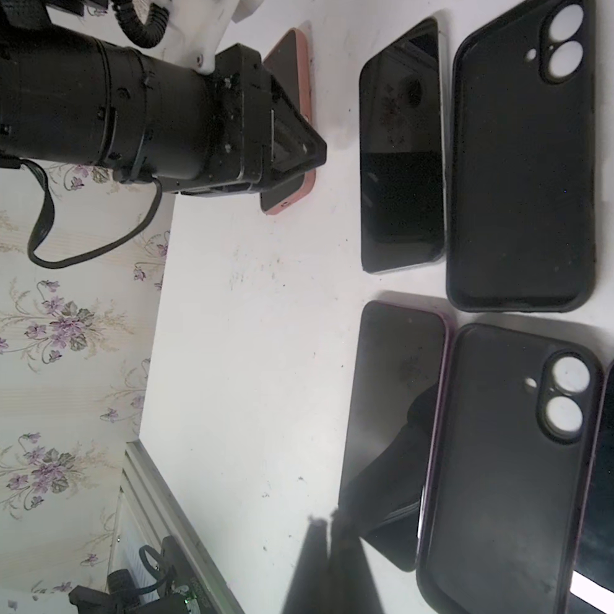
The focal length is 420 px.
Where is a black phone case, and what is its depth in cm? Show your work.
Pixel: (523, 122)
Opposite edges: (520, 311), (521, 4)
Size in pixels = √((521 - 520)² + (311 - 4)²) = 307 px
Real size ≈ 15.5 cm
Depth = focal length · real size / size in pixels = 420 · 15.5 / 307 = 21.2 cm
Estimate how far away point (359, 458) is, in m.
0.283
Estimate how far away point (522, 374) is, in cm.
20.9
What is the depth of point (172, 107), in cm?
21.2
